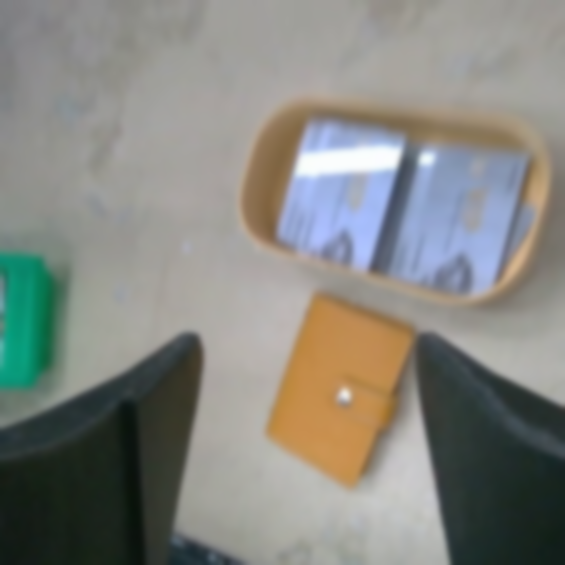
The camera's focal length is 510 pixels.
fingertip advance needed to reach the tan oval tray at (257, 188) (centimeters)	19.2
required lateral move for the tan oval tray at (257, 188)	left
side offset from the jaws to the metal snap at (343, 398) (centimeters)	right by 2.0
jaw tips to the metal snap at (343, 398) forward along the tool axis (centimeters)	6.4
